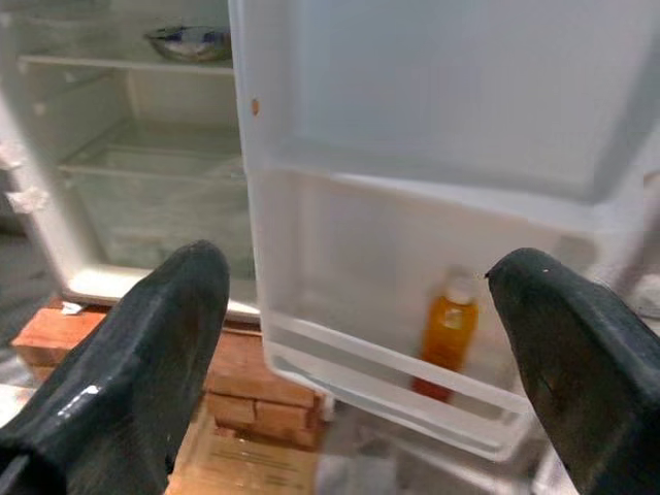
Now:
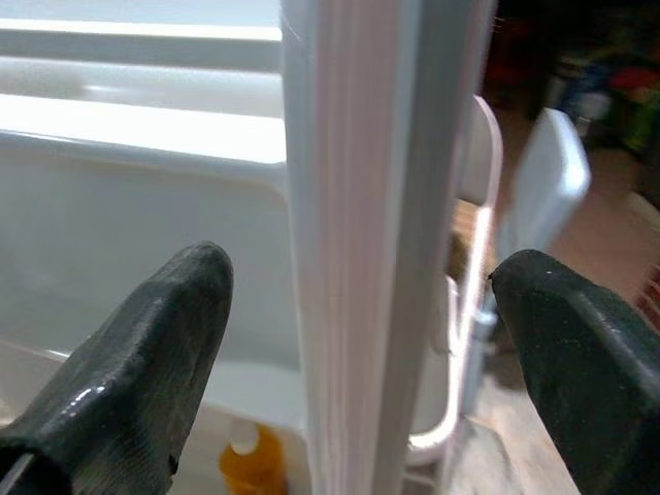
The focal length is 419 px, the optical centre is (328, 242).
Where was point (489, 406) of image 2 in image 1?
hidden
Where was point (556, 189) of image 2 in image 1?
out of view
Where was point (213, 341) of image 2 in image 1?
on the gripper
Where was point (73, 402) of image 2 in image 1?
on the gripper
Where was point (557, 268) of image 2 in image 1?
on the gripper
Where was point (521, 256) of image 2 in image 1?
on the gripper
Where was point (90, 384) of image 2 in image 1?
on the gripper
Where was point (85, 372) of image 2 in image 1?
on the gripper
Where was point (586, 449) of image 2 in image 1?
on the gripper
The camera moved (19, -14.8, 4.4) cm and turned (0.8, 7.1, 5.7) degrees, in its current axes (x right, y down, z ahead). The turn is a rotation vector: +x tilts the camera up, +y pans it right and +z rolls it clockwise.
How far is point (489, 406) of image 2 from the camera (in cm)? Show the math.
In image 1: hidden, so can't triangulate
Estimated depth ~ 101.4 cm
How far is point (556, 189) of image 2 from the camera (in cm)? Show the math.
In image 1: out of view, so can't triangulate
Estimated depth ~ 64.8 cm
